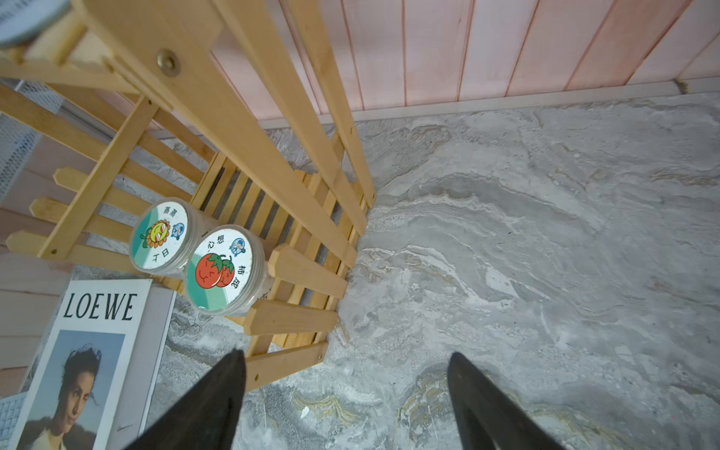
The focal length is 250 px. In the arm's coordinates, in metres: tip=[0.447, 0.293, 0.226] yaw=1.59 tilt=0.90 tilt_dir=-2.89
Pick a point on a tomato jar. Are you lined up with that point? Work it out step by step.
Tomato jar: pixel (228, 278)
Where the gripper would land if it went straight down: (398, 348)
Error right in the image ≈ -0.143 m
Error up in the image ≈ 0.055 m
Image right, in the arm's axes = (cos(yaw), sin(yaw)) = (cos(1.59), sin(1.59)) = (-0.019, 1.000)
Image up, in the arm's axes = (-sin(yaw), cos(yaw)) = (-1.000, -0.019)
Move = error right × image right + error up × image up = -0.143 × (-0.019, 1.000) + 0.055 × (-1.000, -0.019) = (-0.052, -0.144) m
Target = tip + move = (0.447, 0.293) + (-0.052, -0.144) = (0.395, 0.149) m
Distance to move = √((-0.052)² + (-0.144)²) = 0.153 m
Lined up (within 0.02 m)? 0.153 ≥ 0.02, so no
